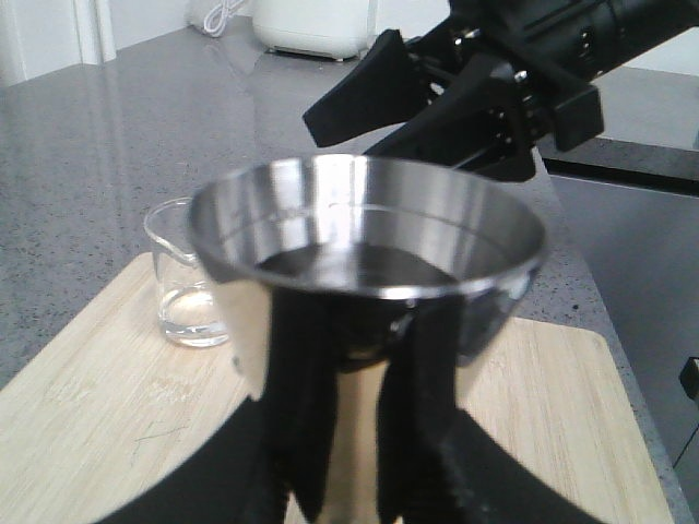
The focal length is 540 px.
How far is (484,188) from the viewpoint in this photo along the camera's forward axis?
112 mm

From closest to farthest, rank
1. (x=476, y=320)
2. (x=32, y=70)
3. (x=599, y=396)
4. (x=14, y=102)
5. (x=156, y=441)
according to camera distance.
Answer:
(x=476, y=320) < (x=156, y=441) < (x=599, y=396) < (x=14, y=102) < (x=32, y=70)

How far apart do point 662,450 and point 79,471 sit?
253 millimetres

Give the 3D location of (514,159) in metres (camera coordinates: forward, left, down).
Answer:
(0.225, -0.069, -0.033)

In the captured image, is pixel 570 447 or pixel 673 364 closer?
pixel 570 447

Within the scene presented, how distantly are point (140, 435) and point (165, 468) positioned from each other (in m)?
0.020

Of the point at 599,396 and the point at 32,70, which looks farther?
the point at 32,70

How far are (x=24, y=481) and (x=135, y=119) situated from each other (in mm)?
465

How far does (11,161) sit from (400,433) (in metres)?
0.503

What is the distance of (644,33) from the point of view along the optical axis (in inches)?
10.01

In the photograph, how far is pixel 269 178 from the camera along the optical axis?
4.51 inches

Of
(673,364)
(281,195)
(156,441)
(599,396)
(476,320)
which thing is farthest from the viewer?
(673,364)

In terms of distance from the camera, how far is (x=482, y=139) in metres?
0.229

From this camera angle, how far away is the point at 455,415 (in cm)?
7.9

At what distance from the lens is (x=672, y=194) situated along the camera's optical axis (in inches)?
29.27

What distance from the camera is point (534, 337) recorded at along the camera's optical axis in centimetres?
29.8

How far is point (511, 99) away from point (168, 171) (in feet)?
1.151

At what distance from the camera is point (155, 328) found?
0.275 m

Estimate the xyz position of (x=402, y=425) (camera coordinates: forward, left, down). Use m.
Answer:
(0.073, -0.007, 0.025)

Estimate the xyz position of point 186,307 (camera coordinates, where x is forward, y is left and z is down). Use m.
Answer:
(0.289, 0.088, 0.036)

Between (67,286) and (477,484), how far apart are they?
0.319 m

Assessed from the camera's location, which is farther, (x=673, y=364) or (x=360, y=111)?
(x=673, y=364)

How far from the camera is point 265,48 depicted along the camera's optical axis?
38.76 inches
